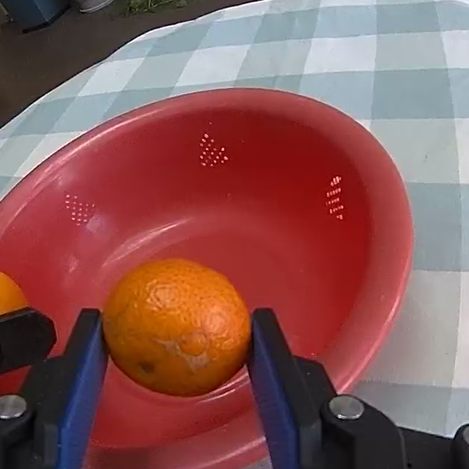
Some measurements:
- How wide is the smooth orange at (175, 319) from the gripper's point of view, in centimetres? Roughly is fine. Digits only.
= 4
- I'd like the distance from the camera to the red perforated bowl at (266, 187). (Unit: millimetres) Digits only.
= 229
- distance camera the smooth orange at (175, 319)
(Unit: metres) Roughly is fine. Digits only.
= 0.10
